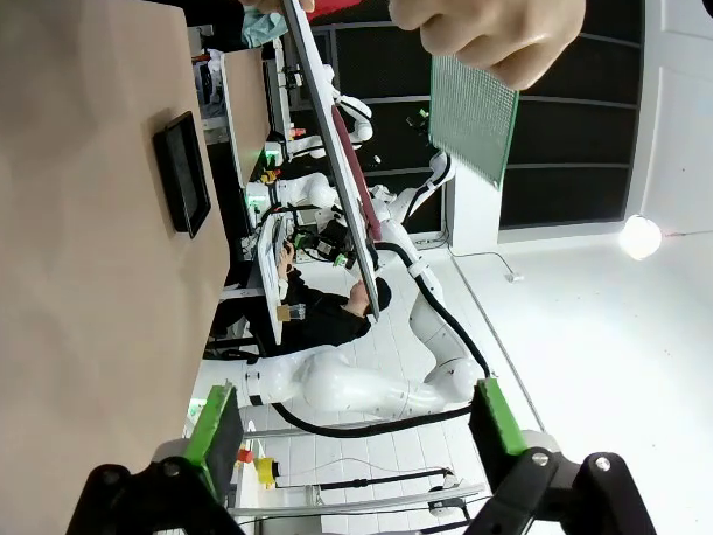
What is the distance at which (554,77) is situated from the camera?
4225 mm

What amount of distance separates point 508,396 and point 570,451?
72.6cm

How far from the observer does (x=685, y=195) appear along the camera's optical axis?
12.923ft

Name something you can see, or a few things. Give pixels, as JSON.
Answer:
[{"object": "PCB", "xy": [474, 119]}]

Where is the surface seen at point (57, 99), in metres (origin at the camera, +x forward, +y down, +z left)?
(0.315, -0.164, 0.290)

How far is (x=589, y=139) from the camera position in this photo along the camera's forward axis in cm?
468.1

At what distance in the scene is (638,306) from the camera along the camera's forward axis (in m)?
3.953

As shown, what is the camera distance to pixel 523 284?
14.919 ft

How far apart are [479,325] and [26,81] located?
4.133m

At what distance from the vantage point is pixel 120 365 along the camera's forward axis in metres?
0.416

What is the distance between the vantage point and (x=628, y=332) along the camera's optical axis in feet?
12.074

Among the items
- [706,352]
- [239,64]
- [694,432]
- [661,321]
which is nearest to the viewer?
[239,64]

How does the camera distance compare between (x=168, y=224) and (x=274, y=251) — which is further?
(x=274, y=251)

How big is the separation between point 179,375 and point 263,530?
831 millimetres

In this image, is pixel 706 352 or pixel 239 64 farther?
pixel 706 352

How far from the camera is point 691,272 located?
4160mm

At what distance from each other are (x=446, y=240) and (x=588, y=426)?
3000 mm

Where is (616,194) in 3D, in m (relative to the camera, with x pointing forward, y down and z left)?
(5.154, -1.045, -3.687)
